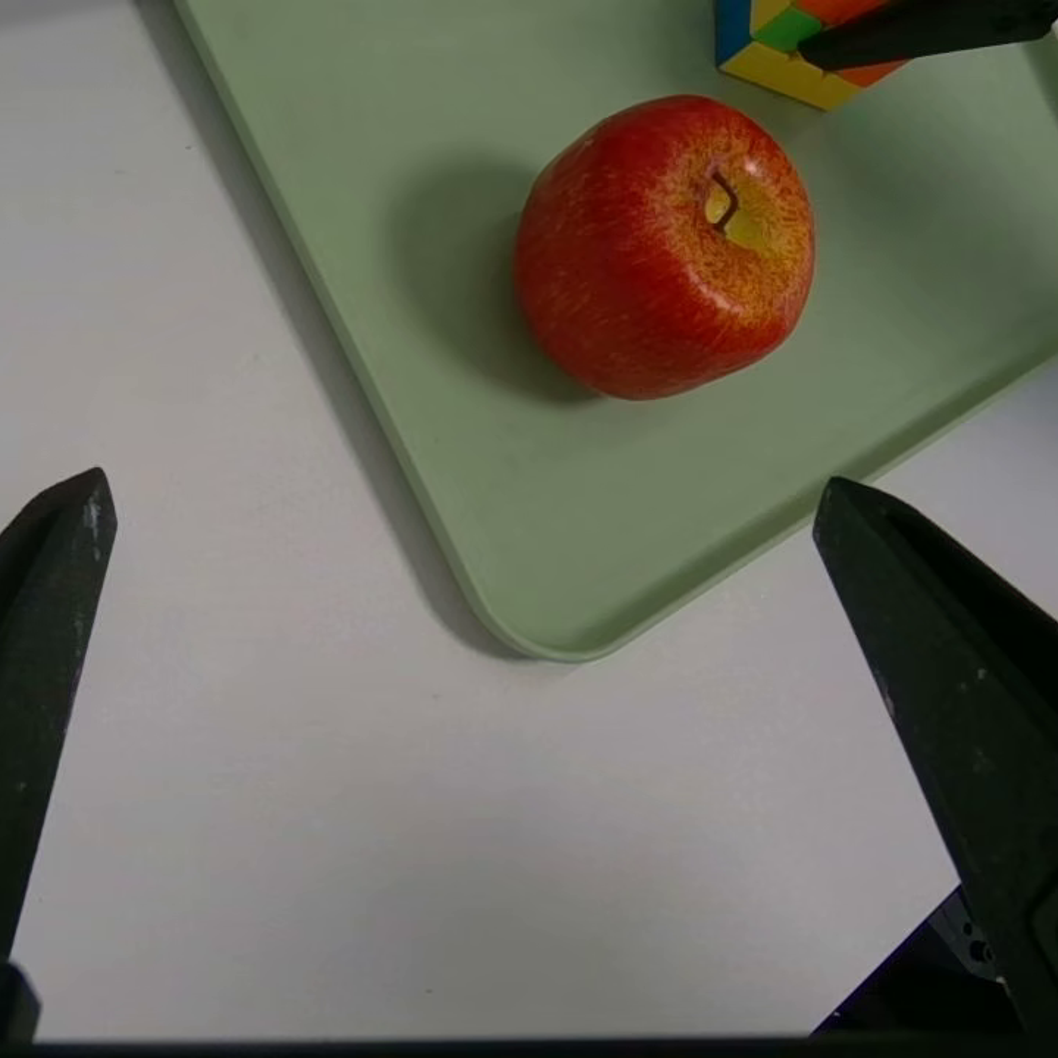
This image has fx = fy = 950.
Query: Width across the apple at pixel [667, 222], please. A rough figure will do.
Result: The apple at pixel [667, 222]: about 8 cm.
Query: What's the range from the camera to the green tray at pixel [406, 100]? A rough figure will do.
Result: Looks like 29 cm.
